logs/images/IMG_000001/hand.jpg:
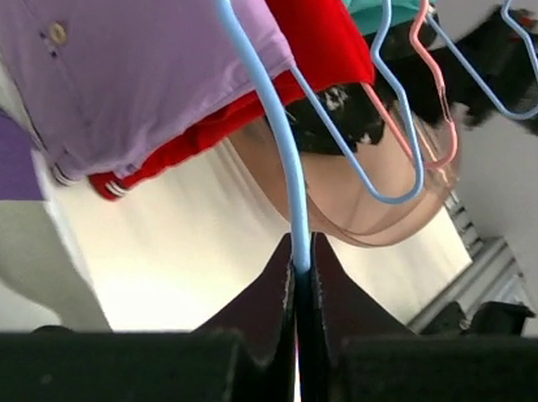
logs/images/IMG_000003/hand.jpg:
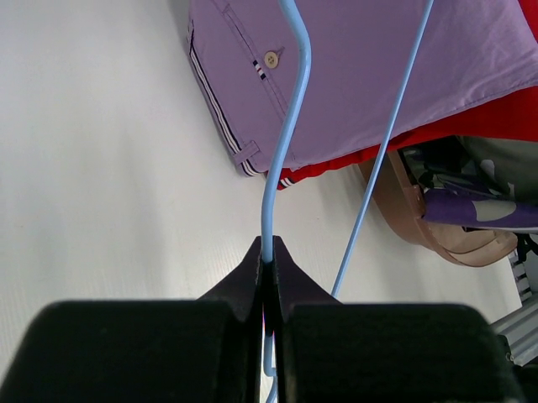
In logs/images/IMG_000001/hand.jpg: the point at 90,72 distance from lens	37.1 cm
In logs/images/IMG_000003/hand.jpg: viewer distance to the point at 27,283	29.5 cm
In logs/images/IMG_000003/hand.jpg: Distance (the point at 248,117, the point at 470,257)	34.5 cm
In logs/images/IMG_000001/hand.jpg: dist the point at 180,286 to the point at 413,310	34.0 cm
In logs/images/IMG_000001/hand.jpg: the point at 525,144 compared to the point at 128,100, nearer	The point at 128,100
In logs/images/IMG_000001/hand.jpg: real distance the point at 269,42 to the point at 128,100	13.3 cm
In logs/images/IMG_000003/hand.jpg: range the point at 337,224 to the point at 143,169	26.5 cm
